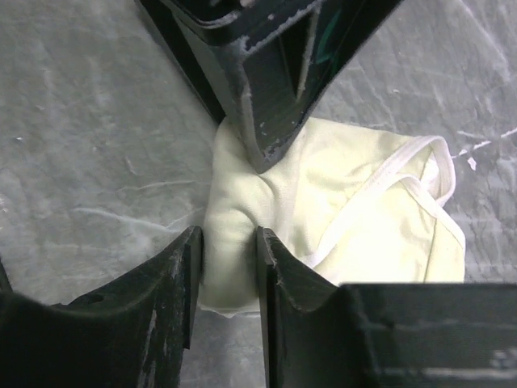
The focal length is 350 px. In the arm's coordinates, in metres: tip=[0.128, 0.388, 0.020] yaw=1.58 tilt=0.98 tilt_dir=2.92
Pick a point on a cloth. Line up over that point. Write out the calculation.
Cloth: pixel (349, 198)
Where the gripper would land: (229, 236)
Error right in the picture: about 0.064 m
Error up in the picture: about 0.017 m
Picture right, in the arm's axes = (cos(yaw), sin(yaw)) = (cos(1.58), sin(1.58)) = (-0.009, 1.000)
Picture up, in the arm's axes = (-sin(yaw), cos(yaw)) = (-1.000, -0.009)
Move = error right * picture right + error up * picture up = 0.064 * (-0.009, 1.000) + 0.017 * (-1.000, -0.009) = (-0.018, 0.064) m
New position = tip + move = (0.128, 0.388) + (-0.018, 0.064) = (0.110, 0.452) m
Length of the move = sqrt((-0.018)^2 + 0.064^2) = 0.066 m
Already lined up (within 0.02 m)? 0.066 >= 0.02, so no
